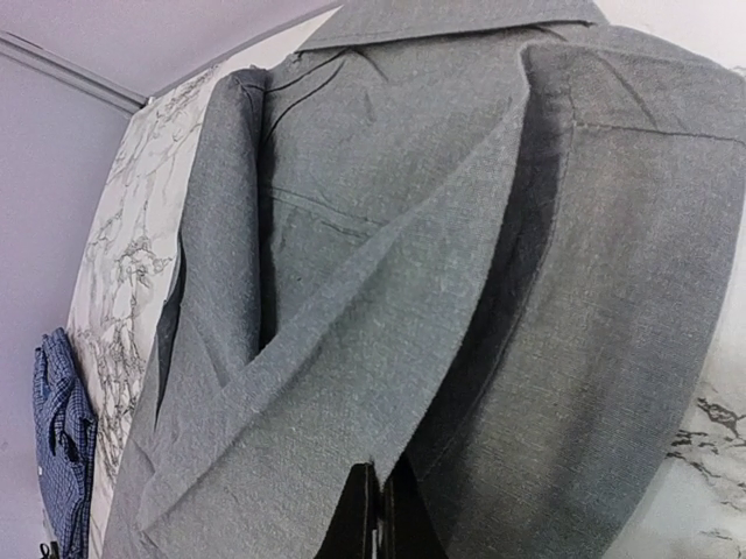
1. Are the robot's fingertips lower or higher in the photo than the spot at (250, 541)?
In the photo, the robot's fingertips appear higher than the spot at (250, 541).
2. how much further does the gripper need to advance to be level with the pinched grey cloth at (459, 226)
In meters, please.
The axial distance from the jaws to the pinched grey cloth at (459, 226) is 0.057m.
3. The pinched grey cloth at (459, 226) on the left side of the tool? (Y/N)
N
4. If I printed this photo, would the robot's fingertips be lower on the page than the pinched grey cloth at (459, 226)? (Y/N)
Y.
